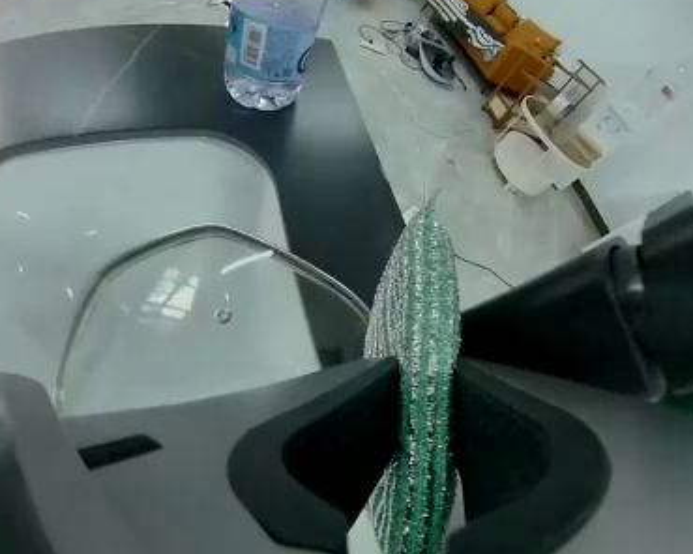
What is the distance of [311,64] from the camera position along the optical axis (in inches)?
10.50

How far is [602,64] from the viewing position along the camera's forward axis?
46.31 inches

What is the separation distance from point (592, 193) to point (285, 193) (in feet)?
8.27

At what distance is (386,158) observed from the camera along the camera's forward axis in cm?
132.9

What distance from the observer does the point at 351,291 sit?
19.2 centimetres

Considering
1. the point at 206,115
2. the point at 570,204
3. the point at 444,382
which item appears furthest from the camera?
the point at 570,204

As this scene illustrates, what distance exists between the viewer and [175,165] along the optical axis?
0.22 meters

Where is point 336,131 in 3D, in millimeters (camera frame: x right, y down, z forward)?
(-15, -131, 241)

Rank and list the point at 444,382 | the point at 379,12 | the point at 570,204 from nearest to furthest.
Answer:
1. the point at 444,382
2. the point at 570,204
3. the point at 379,12

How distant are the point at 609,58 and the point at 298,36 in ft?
8.66

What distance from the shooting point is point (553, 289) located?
0.219ft

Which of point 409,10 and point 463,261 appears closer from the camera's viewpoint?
point 463,261

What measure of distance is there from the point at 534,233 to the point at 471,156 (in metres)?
0.63

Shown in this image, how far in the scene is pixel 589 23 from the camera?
1.11 m

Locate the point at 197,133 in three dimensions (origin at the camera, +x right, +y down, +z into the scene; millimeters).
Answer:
(-126, -108, 209)

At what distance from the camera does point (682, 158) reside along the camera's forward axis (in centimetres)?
91.0

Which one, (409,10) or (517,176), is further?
(409,10)

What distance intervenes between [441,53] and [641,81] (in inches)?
60.89

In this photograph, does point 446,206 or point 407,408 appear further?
point 446,206

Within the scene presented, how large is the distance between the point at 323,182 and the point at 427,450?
0.19 metres

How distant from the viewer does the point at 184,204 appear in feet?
0.72

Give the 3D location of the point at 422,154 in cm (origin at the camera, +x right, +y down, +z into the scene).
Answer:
(39.5, -66.8, 140.0)

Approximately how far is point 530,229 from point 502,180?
1.213 feet
